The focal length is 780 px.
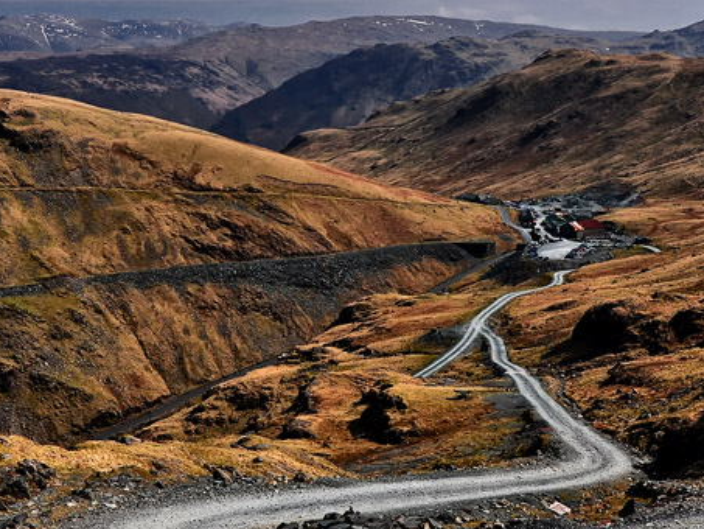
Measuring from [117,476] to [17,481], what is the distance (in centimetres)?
546

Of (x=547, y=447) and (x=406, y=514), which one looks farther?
(x=547, y=447)

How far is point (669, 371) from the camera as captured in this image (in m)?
73.5

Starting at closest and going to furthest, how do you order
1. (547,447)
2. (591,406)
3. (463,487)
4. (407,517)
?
(407,517)
(463,487)
(547,447)
(591,406)

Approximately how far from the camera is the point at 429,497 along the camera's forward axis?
4542 cm

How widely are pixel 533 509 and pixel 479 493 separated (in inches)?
156

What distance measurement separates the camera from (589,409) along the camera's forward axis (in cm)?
7067

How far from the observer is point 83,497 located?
42579 mm

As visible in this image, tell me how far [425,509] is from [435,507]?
80cm

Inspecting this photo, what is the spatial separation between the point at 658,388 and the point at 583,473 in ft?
72.0

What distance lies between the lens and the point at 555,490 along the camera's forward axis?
47.8 metres

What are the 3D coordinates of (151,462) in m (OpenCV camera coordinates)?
(-12.62, 12.57, 49.27)

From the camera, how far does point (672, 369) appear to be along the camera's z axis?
73610 mm

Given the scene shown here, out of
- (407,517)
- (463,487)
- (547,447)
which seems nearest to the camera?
(407,517)

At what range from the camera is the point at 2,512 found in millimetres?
39967

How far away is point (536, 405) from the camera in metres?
75.2

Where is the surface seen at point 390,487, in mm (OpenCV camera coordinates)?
(2458, 14021, 48174)

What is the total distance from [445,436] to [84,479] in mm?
35556

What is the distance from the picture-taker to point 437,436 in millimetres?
71953

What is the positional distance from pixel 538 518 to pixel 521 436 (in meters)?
26.3

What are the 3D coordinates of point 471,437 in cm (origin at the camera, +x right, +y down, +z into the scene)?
(1057, 1531, 6763)

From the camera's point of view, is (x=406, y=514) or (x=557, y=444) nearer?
(x=406, y=514)

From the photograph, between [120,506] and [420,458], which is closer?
[120,506]
